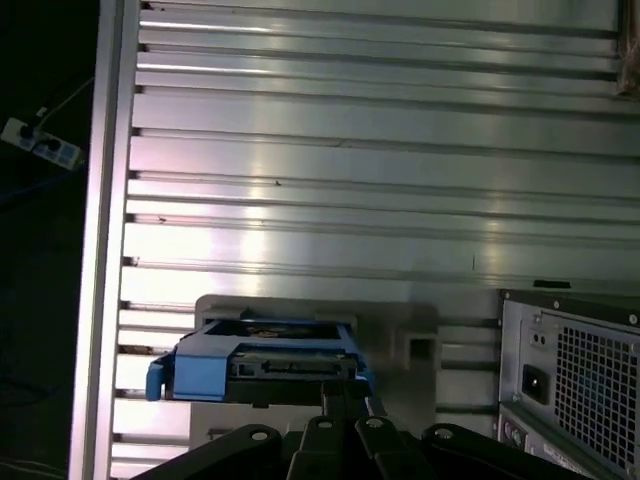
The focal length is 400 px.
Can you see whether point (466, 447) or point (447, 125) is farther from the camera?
That's point (447, 125).
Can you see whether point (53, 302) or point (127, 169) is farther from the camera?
That's point (53, 302).
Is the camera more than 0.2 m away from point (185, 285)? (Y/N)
Y
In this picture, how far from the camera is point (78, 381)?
The depth is 0.356 m.
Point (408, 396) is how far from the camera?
0.354 m, roughly.
